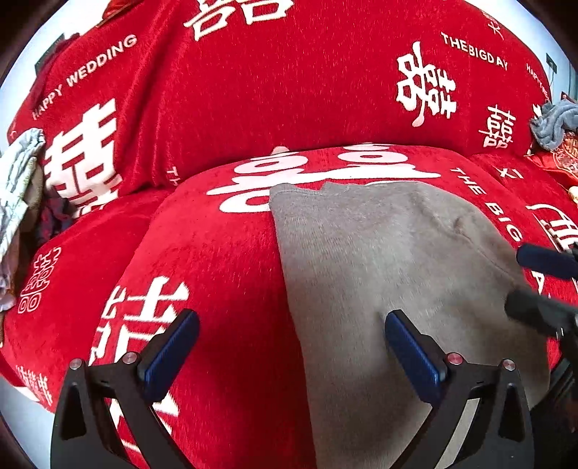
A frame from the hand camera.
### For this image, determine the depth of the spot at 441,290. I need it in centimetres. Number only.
12.6

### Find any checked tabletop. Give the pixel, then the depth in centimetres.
No checked tabletop visible.

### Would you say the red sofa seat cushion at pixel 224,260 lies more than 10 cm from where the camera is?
Yes.

